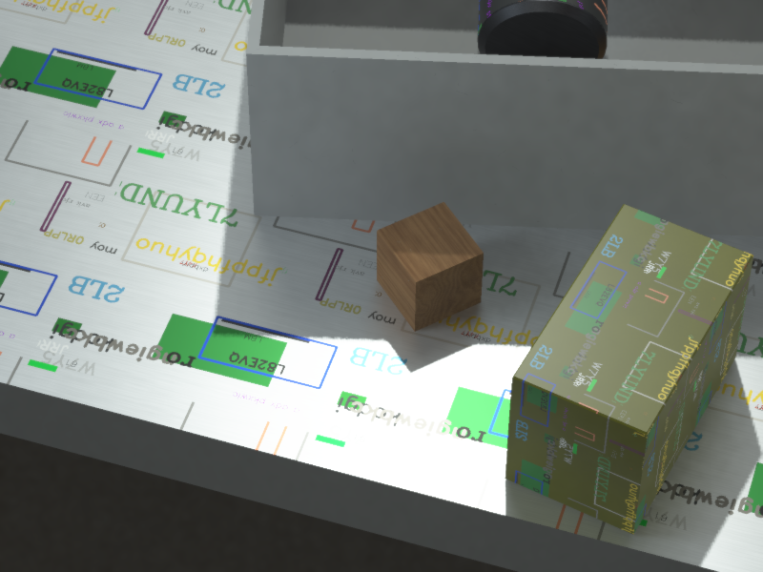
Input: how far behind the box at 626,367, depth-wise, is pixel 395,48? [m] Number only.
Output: 0.24
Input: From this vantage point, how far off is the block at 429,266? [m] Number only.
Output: 1.31
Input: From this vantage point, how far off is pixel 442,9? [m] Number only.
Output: 1.47
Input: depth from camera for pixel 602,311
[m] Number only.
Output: 1.24
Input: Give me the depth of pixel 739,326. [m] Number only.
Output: 1.30
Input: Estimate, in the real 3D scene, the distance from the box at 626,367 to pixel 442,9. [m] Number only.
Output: 0.33
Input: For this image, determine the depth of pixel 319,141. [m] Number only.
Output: 1.33
